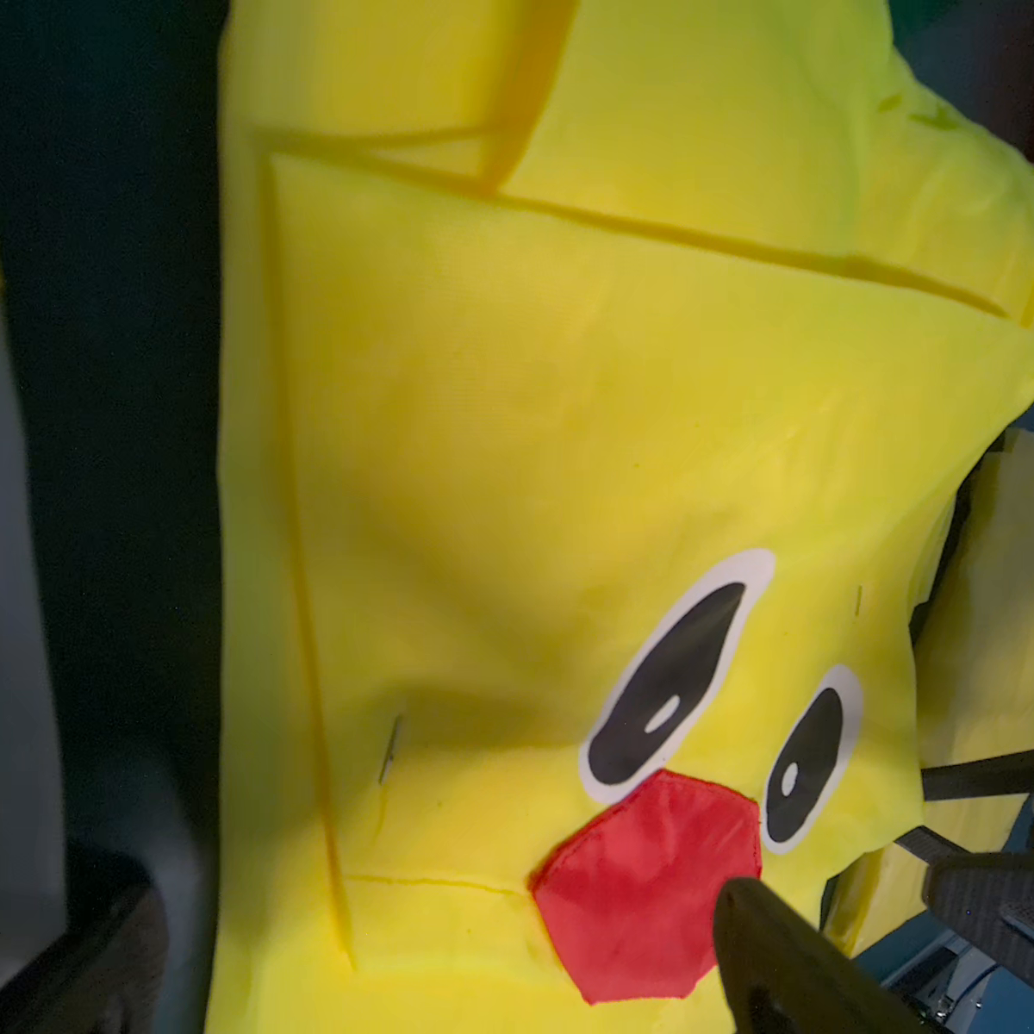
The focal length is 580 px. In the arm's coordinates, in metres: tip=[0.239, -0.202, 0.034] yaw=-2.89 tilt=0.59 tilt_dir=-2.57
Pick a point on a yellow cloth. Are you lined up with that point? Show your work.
Yellow cloth: at (599, 353)
Spot straight below the gripper: (408, 815)
Offset right in the image ≈ 0.031 m
Offset up in the image ≈ 0.076 m
Image right, in the arm's axes = (cos(yaw), sin(yaw)) = (cos(-2.89), sin(-2.89)) = (-0.969, -0.249)
Image up, in the arm's axes = (-sin(yaw), cos(yaw)) = (0.249, -0.969)
Move = offset right * image right + offset up * image up = 0.031 * (-0.969, -0.249) + 0.076 * (0.249, -0.969) = (-0.011, -0.081) m
Goal = tip + move = (0.239, -0.202) + (-0.011, -0.081) = (0.228, -0.283) m
Length of the move = sqrt((-0.011)^2 + (-0.081)^2) = 0.082 m
Lined up (within 0.02 m)? 0.082 >= 0.02, so no
